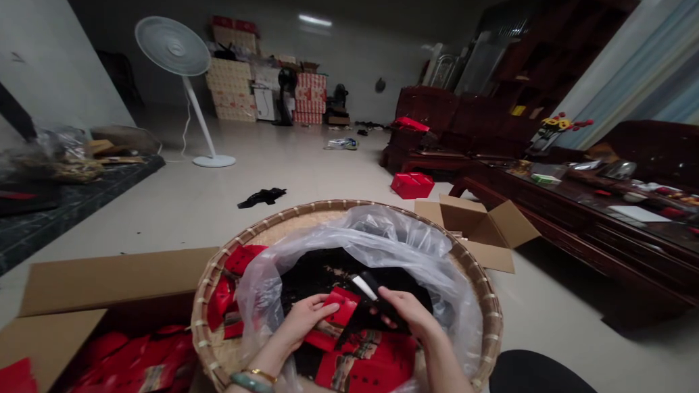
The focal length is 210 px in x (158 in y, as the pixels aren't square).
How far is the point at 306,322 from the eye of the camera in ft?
1.139

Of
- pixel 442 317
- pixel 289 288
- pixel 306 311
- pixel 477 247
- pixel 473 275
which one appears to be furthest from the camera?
pixel 477 247

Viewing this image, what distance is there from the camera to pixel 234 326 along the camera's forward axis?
42.7cm

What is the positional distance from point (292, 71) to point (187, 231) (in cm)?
417.1

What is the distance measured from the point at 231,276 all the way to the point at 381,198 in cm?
141.3

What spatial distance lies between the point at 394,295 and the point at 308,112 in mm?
5238

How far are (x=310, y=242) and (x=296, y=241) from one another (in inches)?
1.52

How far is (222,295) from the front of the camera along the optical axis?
1.425 feet

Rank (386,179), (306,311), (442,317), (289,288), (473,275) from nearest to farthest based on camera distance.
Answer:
1. (306,311)
2. (442,317)
3. (289,288)
4. (473,275)
5. (386,179)

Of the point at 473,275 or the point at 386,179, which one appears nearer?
the point at 473,275

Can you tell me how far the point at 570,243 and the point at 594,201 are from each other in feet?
2.355

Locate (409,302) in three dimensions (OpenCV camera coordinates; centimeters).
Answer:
(11.0, 25.7, 36.4)

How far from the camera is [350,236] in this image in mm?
459

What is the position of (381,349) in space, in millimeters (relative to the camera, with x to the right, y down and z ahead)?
(61, 384, 372)

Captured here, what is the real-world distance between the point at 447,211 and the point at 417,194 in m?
0.320

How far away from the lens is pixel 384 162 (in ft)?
8.202

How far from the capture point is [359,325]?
402mm

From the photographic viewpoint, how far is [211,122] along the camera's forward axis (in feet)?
14.498

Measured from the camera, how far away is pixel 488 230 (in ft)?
3.709

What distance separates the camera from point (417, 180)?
182.4cm

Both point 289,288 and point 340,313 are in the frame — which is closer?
point 340,313

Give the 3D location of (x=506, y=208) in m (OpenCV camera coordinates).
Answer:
(0.845, 0.087, 1.073)

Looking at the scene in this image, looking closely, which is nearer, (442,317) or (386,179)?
(442,317)
